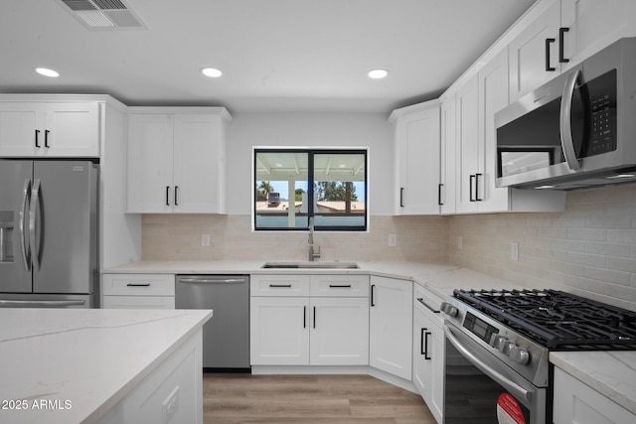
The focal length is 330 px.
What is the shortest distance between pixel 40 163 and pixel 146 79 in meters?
1.07

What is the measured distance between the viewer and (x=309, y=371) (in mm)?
2877

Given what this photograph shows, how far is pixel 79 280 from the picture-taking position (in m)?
2.68

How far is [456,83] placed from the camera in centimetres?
248

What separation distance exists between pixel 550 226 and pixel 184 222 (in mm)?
3143

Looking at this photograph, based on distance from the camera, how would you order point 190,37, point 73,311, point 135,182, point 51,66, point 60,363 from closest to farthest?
point 60,363 < point 73,311 < point 190,37 < point 51,66 < point 135,182

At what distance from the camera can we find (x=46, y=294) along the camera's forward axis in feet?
8.68

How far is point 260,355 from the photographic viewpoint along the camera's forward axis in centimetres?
284

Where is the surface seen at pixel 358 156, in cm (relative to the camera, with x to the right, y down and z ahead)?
(44, -60, 362)

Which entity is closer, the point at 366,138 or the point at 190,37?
the point at 190,37

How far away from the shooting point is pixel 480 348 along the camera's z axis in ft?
4.62

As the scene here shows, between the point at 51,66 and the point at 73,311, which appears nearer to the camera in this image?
the point at 73,311

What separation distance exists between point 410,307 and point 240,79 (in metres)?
2.22

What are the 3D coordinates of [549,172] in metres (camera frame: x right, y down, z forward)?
(0.93, -0.16, 1.34)

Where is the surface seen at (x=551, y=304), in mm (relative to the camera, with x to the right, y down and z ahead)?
(1100, 436, 1572)

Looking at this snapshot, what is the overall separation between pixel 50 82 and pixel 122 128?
0.60 metres

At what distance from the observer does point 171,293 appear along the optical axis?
2.83 metres

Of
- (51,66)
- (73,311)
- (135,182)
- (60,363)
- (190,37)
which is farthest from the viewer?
(135,182)

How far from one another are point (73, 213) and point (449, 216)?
11.1ft

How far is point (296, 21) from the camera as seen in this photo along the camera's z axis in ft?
6.14

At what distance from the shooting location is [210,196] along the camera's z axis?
3148 millimetres

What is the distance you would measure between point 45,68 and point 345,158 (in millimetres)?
2652

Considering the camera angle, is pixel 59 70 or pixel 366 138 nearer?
pixel 59 70
